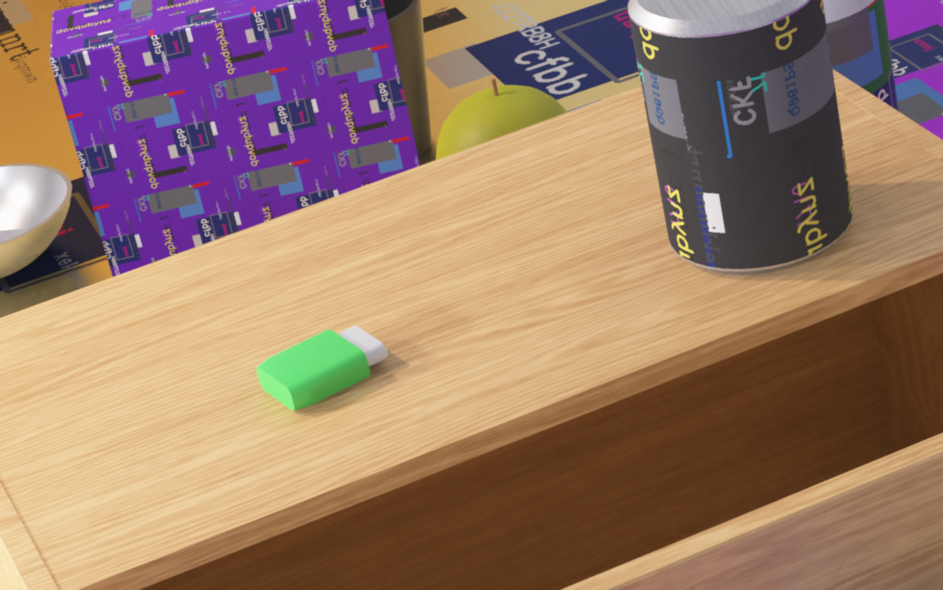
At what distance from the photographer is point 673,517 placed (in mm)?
1222

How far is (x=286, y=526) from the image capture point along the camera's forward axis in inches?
39.60

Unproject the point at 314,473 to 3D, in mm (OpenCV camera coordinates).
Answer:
(-58, 65, 1020)

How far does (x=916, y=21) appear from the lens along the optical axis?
3.24 meters

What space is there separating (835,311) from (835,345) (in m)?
0.16

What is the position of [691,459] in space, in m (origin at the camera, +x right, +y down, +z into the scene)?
(0.096, 0.072, 1.213)

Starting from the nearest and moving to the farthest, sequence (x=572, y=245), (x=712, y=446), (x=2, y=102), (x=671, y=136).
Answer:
(x=671, y=136)
(x=572, y=245)
(x=712, y=446)
(x=2, y=102)

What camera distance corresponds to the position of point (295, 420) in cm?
105.5

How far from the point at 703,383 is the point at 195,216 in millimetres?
311

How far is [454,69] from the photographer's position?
5.695 ft

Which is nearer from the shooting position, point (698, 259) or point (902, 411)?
point (698, 259)

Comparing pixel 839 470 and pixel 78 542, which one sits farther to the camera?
pixel 839 470

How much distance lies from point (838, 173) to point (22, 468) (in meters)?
0.34

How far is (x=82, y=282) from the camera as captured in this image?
1579mm

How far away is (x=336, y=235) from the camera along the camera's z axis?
3.879ft

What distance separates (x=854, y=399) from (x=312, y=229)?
25.4 centimetres

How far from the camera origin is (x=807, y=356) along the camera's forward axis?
121.6 centimetres
